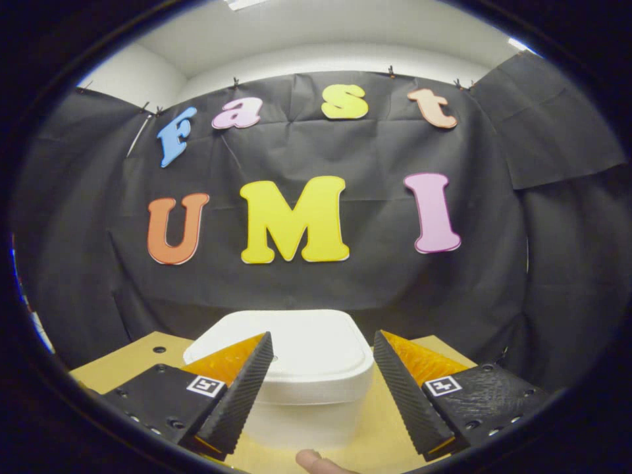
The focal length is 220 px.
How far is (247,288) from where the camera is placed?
656 millimetres

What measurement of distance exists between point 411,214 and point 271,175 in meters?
0.485

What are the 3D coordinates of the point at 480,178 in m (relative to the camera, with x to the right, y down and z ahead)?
(0.611, -0.257, 0.579)

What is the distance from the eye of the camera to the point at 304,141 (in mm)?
700

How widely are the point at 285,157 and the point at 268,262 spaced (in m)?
0.412

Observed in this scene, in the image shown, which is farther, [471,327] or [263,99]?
[263,99]

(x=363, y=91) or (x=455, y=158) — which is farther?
(x=363, y=91)

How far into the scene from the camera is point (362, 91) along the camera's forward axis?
68.2 cm

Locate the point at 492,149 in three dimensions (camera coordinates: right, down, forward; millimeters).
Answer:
(714, -422, 557)

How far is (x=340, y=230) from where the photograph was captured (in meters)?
0.658

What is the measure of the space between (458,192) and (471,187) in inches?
2.89

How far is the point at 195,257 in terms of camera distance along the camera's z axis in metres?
0.670

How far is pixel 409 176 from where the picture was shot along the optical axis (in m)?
0.631

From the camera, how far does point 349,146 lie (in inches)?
26.95

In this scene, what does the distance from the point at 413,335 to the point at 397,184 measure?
1.994 ft

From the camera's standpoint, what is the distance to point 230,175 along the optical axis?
702 mm
